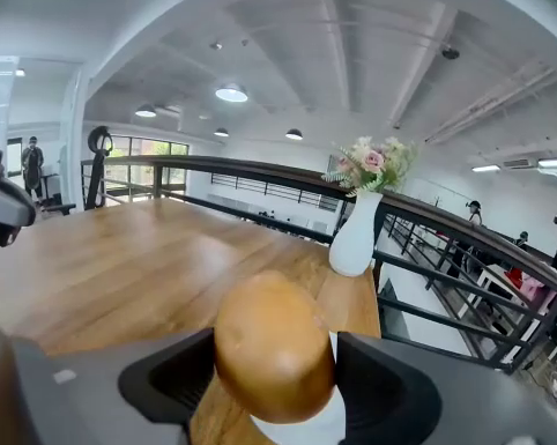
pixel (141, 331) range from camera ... 15 cm.
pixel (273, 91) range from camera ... 482 cm.
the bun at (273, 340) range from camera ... 6 cm.
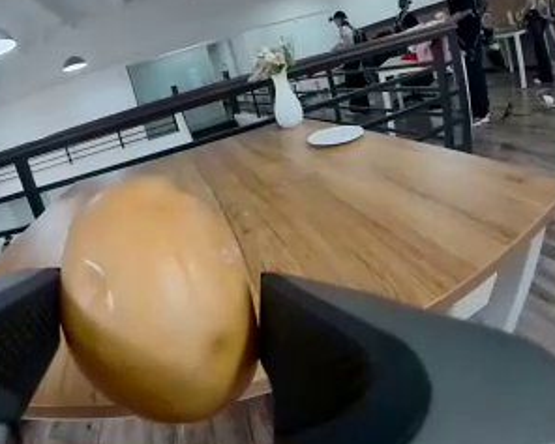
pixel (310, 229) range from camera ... 44 cm.
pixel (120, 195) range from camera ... 9 cm.
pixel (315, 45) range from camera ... 613 cm.
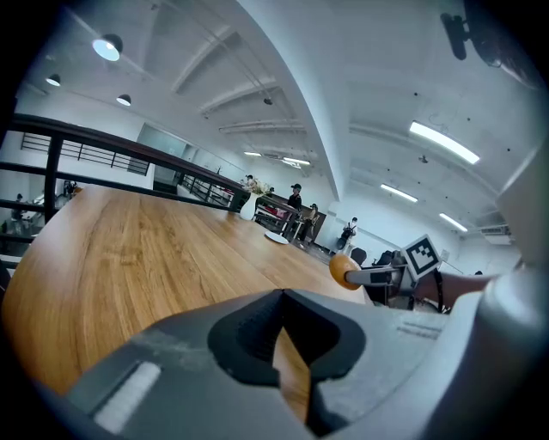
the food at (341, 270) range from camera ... 24 cm.
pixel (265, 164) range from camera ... 609 cm.
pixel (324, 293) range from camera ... 37 cm.
